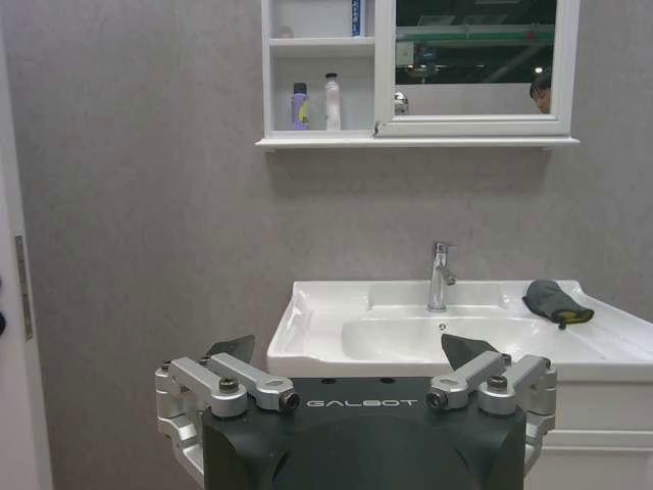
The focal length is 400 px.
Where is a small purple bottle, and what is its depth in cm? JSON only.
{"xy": [300, 97], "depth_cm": 97.2}
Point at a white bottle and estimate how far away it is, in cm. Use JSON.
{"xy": [332, 89], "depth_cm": 97.8}
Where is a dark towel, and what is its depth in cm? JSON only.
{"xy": [545, 298], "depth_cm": 99.5}
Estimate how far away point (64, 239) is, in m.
1.10
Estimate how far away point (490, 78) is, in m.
0.96
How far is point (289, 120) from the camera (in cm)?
102.1
